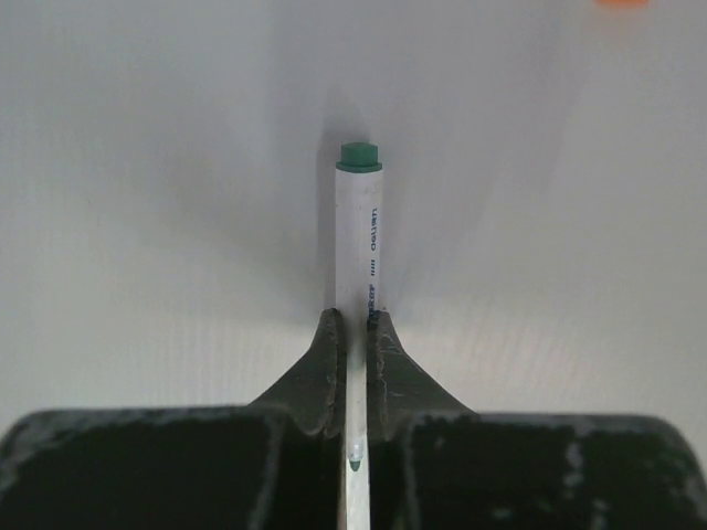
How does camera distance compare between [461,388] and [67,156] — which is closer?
[67,156]

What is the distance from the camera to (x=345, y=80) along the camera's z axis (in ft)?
0.419

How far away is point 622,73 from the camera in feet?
0.407

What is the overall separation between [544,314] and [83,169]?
0.146 meters

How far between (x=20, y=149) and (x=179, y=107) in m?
0.049

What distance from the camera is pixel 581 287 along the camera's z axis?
14.6 cm

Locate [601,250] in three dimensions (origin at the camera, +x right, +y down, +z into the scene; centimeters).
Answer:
(7.5, -0.4, 14.2)

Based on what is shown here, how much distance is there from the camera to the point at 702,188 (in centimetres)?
13.4

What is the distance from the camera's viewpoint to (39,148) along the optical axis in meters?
0.137

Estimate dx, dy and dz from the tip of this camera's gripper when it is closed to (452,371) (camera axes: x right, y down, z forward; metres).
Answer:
(0.031, 0.017, 0.009)

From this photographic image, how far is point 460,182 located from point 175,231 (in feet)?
0.282

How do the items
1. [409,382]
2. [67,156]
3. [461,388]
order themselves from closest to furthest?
[409,382], [67,156], [461,388]

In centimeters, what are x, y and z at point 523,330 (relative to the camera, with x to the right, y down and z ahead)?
(5.5, 2.1, 15.2)

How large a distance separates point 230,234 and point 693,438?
175 millimetres

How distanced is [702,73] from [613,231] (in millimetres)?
47

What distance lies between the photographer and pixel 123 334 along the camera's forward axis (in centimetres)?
15.8

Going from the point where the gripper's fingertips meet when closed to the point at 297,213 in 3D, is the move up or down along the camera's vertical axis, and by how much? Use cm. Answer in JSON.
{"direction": "up", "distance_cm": 3.4}

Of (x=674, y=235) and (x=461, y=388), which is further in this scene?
(x=461, y=388)

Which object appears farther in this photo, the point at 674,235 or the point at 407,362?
the point at 674,235

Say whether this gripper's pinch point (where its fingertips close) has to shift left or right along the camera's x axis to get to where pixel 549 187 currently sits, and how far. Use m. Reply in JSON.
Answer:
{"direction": "right", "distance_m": 0.055}

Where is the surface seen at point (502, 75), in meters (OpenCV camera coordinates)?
(0.040, -0.051, 0.126)

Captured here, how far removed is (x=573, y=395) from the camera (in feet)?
0.525

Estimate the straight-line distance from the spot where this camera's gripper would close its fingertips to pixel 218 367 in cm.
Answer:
5.2

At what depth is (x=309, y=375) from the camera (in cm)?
9.3

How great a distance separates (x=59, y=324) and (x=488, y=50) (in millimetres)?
157

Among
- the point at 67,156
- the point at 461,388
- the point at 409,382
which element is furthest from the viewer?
the point at 461,388

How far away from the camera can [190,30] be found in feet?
0.409
